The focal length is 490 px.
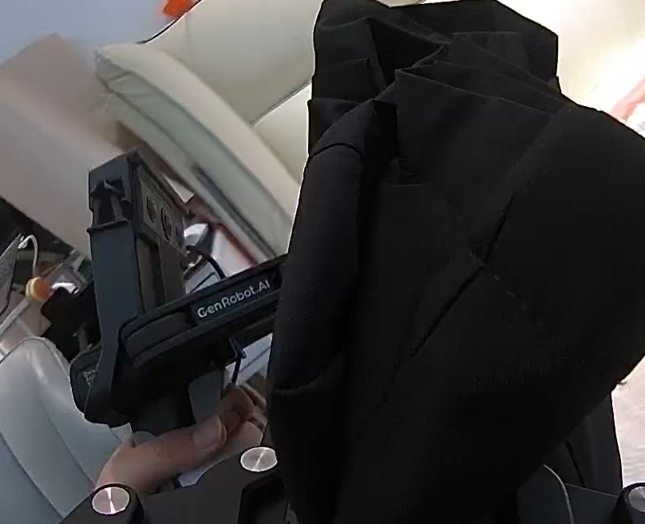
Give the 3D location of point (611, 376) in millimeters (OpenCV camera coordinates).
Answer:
(42, 17, 63)

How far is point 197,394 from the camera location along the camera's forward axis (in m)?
0.202

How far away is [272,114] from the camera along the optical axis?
2.657ft

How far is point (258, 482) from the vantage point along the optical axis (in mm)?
90

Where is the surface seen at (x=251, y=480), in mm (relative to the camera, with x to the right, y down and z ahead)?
(-14, 42, 90)

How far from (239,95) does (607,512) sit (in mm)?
838

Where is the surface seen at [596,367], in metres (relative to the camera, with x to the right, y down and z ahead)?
(0.039, 0.016, 0.063)

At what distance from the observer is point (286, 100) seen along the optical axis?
2.705ft

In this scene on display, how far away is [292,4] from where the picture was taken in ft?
2.576

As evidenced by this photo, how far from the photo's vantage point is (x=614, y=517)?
6.9 cm

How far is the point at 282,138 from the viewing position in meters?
0.799

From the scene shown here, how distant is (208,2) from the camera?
0.782m

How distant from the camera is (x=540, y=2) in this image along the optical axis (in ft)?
2.731
